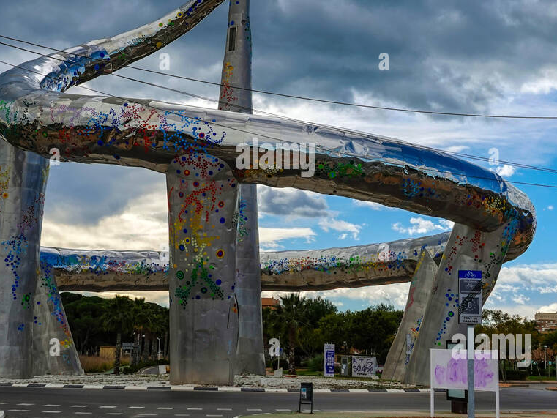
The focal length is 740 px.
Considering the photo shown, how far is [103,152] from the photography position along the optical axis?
25668 millimetres

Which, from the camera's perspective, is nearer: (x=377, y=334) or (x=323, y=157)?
(x=323, y=157)

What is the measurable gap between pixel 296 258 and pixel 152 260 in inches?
328

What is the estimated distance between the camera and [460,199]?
2767cm

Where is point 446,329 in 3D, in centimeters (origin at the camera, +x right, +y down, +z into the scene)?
(670, 482, 2956)

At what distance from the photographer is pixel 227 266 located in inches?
1036

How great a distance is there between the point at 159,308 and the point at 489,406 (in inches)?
2152

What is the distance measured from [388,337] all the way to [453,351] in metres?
51.8

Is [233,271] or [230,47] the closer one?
[233,271]

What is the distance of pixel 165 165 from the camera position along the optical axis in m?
26.7

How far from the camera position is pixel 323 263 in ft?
137

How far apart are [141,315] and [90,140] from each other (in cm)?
3338

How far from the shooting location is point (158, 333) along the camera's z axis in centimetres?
7501

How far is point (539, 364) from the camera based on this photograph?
249ft

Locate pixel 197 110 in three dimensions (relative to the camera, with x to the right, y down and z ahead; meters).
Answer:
(-2.85, -3.48, 25.94)

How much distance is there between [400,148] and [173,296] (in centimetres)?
989

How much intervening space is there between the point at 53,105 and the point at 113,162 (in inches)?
115

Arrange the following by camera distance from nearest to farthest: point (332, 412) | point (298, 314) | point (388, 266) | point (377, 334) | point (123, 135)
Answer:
1. point (332, 412)
2. point (123, 135)
3. point (388, 266)
4. point (298, 314)
5. point (377, 334)

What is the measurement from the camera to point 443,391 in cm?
2759

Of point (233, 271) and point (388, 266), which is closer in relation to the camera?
point (233, 271)

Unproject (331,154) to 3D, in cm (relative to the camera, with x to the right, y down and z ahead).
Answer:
(188, -191, 2580)

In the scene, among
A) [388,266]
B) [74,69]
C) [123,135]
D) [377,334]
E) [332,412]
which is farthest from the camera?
[377,334]

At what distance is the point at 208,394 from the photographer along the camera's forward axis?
24.4 meters
